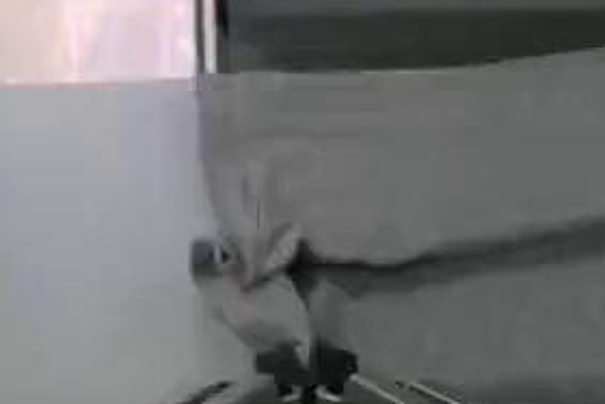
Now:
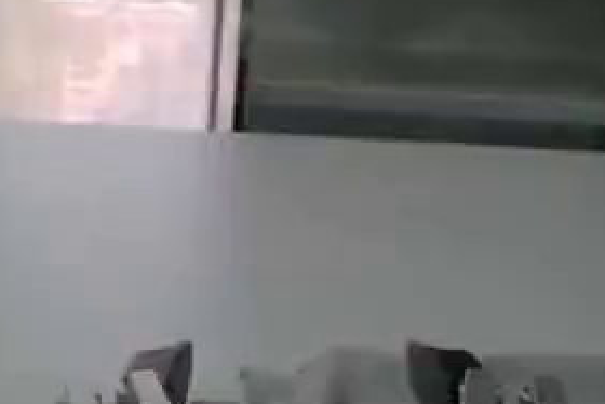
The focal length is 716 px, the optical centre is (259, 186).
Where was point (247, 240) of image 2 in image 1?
[197, 297]
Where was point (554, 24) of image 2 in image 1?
out of view
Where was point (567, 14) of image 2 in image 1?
out of view
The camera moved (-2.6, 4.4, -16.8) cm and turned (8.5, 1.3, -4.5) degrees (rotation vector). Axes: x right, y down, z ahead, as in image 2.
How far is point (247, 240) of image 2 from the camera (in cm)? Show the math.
Same point in image 1: (197, 297)
Lens distortion: small
With the camera's turn undone = (197, 297) rotated by (-8.5, -1.3, 4.5) degrees = (165, 403)
Disparity in y = 403 − 240 = 163 px
Pixels from centre = 403 − 186 = 217 px
Depth = (focal length × move down − pixels from centre × move ahead) / disparity = (716 × 4.4 − 217 × (-16.8)) / 163 = (3150.4 − (-3645.6)) / 163 = 6796 / 163 = 41.7 cm
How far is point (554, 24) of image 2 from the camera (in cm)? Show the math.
Same point in image 1: out of view, so can't triangulate
Depth ≈ 157.7 cm
